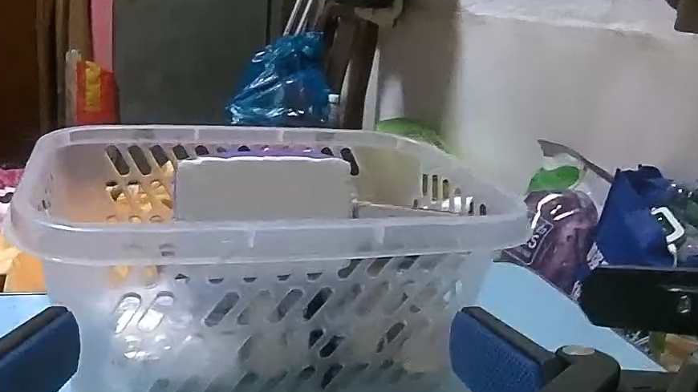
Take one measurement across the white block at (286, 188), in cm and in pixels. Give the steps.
Actual size ≈ 9.6 cm
Opposite edges: (175, 190), (353, 187)
Size in the image = sqrt((353 - 175)^2 + (190 - 187)^2) = 178 px
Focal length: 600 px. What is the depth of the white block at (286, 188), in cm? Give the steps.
Depth = focal length * actual size / size in the image = 600 * 9.6 / 178 = 32.4 cm
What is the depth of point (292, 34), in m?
2.031
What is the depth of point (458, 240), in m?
0.293
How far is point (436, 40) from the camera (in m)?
1.431
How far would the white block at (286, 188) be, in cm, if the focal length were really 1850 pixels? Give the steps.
Depth = focal length * actual size / size in the image = 1850 * 9.6 / 178 = 99.8 cm
